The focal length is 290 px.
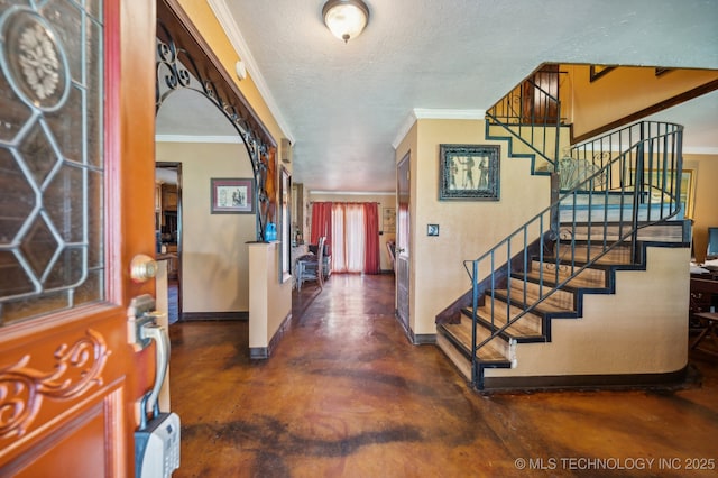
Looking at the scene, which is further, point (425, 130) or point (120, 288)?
point (425, 130)

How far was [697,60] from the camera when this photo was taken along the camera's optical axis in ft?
6.61

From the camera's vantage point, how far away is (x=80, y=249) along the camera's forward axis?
611 millimetres

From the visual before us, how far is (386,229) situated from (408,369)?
243 inches

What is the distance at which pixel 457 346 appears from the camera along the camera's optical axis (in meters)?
2.43

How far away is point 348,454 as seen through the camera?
1.48m

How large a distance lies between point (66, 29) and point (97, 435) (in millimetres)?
827

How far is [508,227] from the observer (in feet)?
9.95

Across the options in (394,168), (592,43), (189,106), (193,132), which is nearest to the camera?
(592,43)

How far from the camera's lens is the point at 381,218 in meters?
8.39

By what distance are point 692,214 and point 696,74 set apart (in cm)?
245

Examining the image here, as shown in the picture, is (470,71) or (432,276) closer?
(470,71)

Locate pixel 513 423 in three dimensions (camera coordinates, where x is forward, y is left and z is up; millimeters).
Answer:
(1733, -933, -1116)

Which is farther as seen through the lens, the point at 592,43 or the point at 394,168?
the point at 394,168

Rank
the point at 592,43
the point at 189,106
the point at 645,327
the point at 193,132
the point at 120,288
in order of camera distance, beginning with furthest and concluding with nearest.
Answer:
the point at 193,132 → the point at 189,106 → the point at 645,327 → the point at 592,43 → the point at 120,288

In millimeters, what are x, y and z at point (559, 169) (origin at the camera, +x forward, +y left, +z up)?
(3248, -2269, 782)

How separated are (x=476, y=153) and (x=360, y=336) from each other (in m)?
2.30

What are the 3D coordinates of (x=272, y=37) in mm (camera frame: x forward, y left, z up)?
(1793, 544, 1259)

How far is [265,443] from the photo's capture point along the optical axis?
1.56m

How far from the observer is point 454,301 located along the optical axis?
3.01m

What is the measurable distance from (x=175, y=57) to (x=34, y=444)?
1436 mm

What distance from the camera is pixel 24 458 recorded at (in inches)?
18.0

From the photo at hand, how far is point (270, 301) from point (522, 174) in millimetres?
2883
